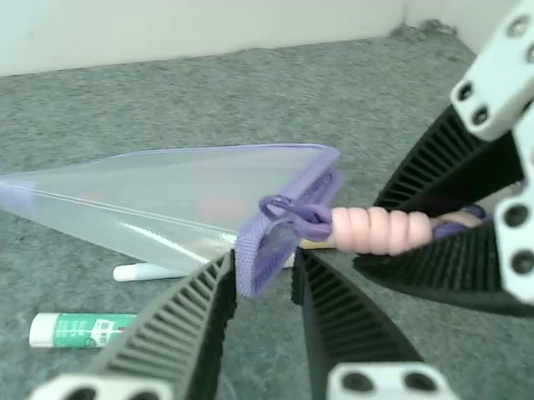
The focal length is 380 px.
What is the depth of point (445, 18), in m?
0.668
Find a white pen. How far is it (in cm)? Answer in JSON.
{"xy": [146, 270], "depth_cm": 26.4}
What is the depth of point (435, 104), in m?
0.512
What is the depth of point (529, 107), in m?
0.094
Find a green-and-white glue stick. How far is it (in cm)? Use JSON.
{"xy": [82, 329], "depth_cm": 21.9}
